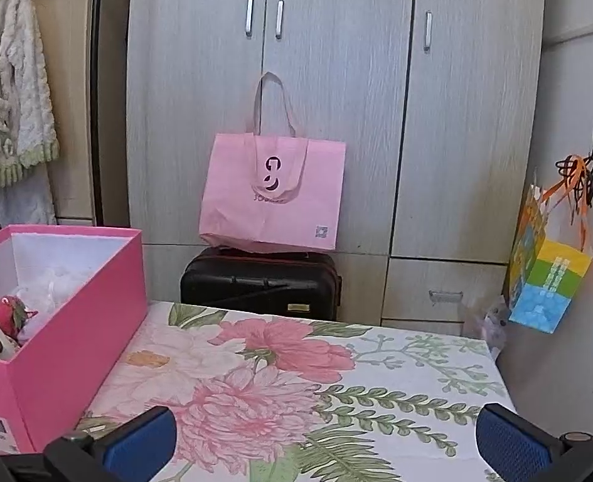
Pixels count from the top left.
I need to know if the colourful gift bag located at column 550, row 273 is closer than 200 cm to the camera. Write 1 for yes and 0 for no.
1

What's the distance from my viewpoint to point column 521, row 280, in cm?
About 83 cm.

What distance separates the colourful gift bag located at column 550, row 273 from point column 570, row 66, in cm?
About 54 cm.

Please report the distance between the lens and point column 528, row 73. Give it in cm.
About 104 cm.

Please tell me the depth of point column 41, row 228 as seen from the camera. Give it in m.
About 0.53 m.

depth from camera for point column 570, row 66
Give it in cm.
About 92 cm.

